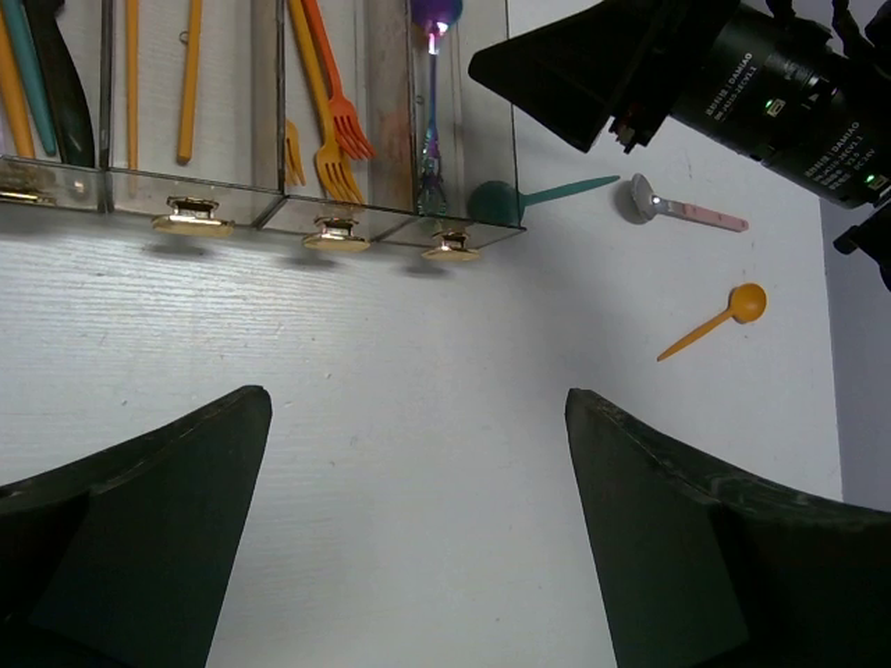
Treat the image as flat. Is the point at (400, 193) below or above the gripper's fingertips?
Above
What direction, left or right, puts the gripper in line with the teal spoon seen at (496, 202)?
Right
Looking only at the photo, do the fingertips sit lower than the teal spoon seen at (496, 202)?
Yes
